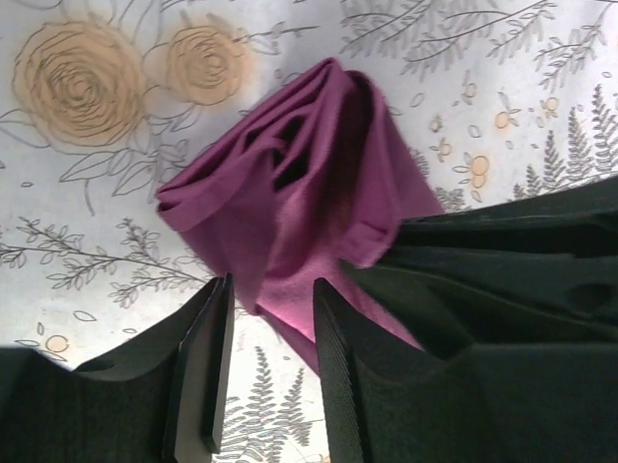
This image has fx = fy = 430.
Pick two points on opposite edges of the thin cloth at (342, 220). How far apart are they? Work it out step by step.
Actual size ≈ 8.2 cm
Edge pixels: (244, 304), (413, 161)
Apparent size = √((413 - 244)² + (304 - 161)²) = 221 px
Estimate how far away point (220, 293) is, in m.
0.12
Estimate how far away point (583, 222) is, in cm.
10.1
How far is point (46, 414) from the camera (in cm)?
3.7
